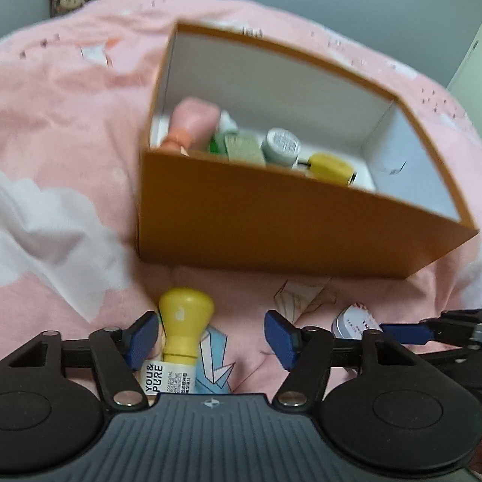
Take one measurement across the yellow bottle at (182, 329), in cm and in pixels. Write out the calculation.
Actual size ≈ 5.0 cm
Endpoints: (178, 363), (189, 288)
Apparent size = √((189 - 178)² + (363 - 288)²) = 76 px
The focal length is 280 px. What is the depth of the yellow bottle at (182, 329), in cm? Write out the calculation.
Distance from the camera = focal length × actual size / apparent size = 280 × 5.0 / 76 = 18.4 cm
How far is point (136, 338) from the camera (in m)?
0.104
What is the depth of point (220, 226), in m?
0.170
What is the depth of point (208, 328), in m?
0.202
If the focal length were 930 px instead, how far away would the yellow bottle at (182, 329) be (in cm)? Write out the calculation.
Distance from the camera = focal length × actual size / apparent size = 930 × 5.0 / 76 = 61.2 cm
